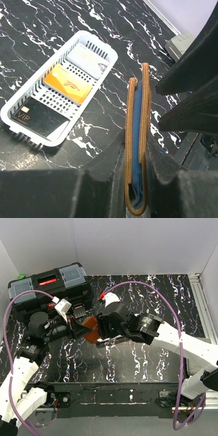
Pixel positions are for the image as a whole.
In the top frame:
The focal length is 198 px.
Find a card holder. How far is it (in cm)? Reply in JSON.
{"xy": [137, 114], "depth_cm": 10.6}
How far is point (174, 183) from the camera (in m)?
0.034
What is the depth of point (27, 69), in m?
0.394
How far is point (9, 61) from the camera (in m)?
0.383
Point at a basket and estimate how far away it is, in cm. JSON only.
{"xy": [12, 114], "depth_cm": 33.6}
